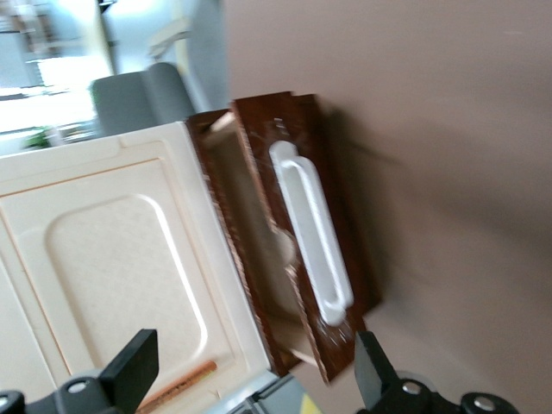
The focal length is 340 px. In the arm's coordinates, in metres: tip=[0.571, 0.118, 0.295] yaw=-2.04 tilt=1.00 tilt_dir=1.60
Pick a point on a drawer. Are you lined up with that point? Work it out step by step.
Drawer: at (297, 260)
Spot straight below the gripper: (520, 161)
Error right in the picture ≈ -0.119 m
Error up in the picture ≈ -0.114 m
Picture right, in the arm's axes = (cos(yaw), sin(yaw)) = (cos(-2.04), sin(-2.04)) = (-0.452, -0.892)
Picture up, in the arm's axes = (-sin(yaw), cos(yaw)) = (0.892, -0.452)
Move = error right × picture right + error up × picture up = -0.119 × (-0.452, -0.892) + (-0.114) × (0.892, -0.452) = (-0.048, 0.158) m
New position = tip + move = (0.571, 0.118) + (-0.048, 0.158) = (0.523, 0.276) m
Distance to move = √((-0.048)² + 0.158²) = 0.165 m
Lined up (within 0.02 m)? 0.165 ≥ 0.02, so no
